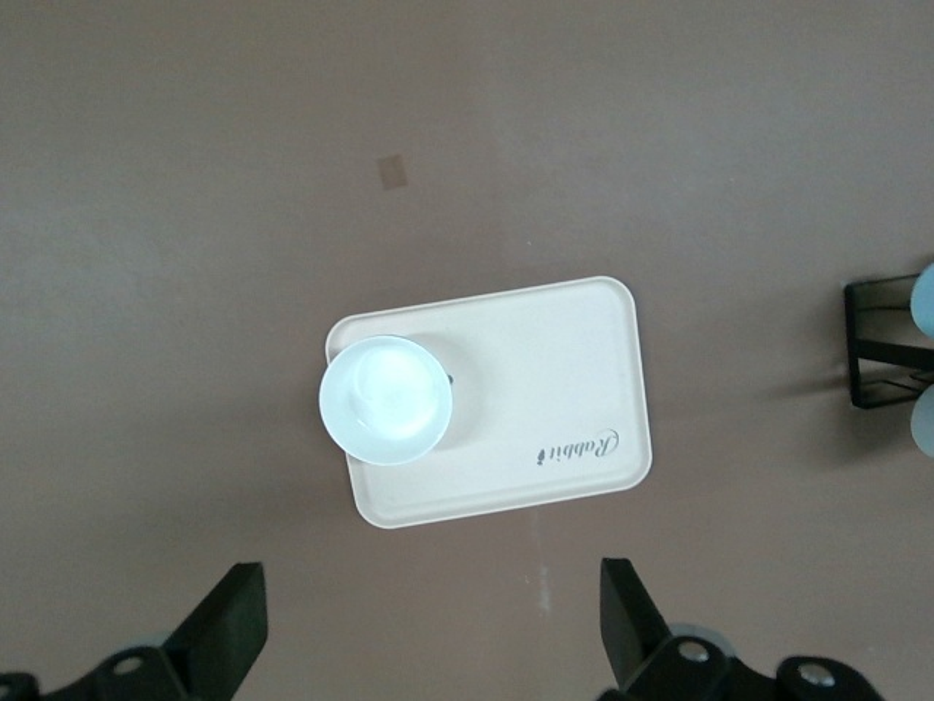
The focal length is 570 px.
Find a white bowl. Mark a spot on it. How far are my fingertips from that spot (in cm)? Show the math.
Where the fingertips would meet: at (436, 570), depth ~ 16.4 cm
White bowl: at (384, 400), depth ~ 55.1 cm
Forward = object depth - fingertip depth = 55.1 - 16.4 = 38.7 cm
Right of the fingertips ~ -7.4 cm
Down from the fingertips ~ -1.9 cm
Total distance = sqrt(forward**2 + right**2 + down**2) = sqrt(38.7**2 + (-7.4)**2 + (-1.9)**2) = 39.4 cm
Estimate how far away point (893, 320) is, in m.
0.57
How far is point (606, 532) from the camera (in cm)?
59.4
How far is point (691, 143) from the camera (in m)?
0.54
